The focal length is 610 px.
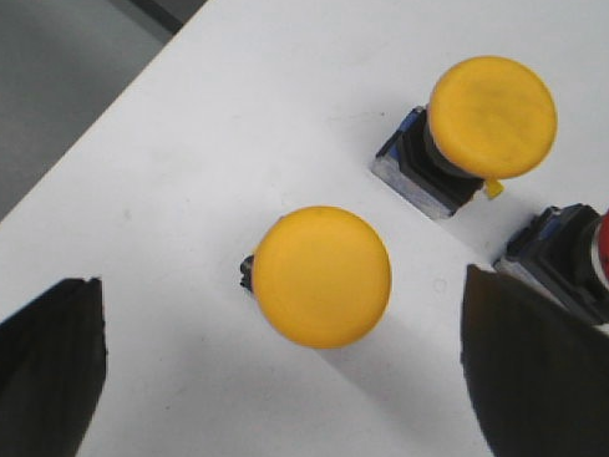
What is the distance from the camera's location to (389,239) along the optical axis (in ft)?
0.816

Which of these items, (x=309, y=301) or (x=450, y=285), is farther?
(x=450, y=285)

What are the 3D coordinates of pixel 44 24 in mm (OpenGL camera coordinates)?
(-448, 350, -1016)

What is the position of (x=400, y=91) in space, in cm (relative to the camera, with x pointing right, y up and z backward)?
(4.1, 5.8, -25.9)

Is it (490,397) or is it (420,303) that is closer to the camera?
(490,397)

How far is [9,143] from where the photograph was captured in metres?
0.982

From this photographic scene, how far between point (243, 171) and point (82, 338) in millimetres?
151

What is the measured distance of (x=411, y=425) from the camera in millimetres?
238

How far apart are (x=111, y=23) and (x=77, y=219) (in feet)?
2.964

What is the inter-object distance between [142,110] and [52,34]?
899mm

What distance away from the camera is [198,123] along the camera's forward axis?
24.7cm

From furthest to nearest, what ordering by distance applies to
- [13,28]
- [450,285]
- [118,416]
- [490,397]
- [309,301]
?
[13,28], [450,285], [118,416], [309,301], [490,397]

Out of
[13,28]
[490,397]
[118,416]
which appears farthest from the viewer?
[13,28]

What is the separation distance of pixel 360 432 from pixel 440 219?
0.288ft

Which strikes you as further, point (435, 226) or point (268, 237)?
point (435, 226)

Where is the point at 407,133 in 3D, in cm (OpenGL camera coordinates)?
(3.7, 3.4, -22.0)

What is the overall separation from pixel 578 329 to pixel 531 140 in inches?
4.04

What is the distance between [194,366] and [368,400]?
6.6cm

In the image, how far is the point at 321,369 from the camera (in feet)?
0.779

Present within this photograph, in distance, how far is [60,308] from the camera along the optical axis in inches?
3.70

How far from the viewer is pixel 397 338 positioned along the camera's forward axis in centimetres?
24.3

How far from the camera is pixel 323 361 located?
0.781 feet

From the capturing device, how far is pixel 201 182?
243mm
